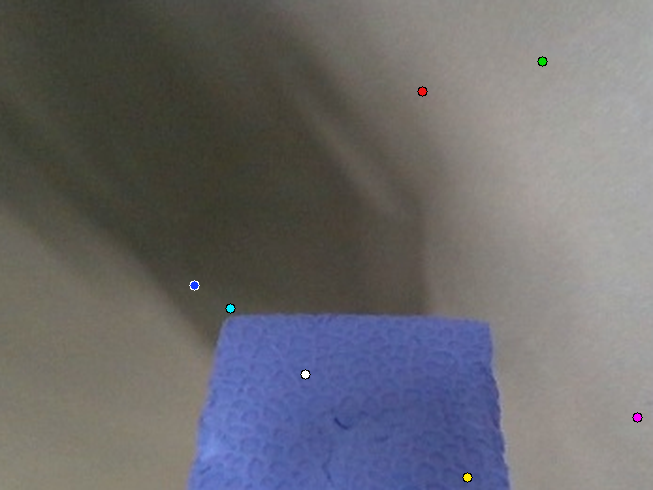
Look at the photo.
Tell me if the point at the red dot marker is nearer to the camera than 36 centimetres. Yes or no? Yes.
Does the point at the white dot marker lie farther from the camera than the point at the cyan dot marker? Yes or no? No.
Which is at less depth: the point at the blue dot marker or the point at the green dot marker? point at the green dot marker
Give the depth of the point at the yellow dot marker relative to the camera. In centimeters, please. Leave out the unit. 12
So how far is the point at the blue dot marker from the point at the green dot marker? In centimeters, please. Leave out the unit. 12
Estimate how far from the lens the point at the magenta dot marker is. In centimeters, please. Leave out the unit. 20
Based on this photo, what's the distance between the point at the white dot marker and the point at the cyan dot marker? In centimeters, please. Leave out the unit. 8
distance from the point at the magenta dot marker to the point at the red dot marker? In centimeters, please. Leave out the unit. 11
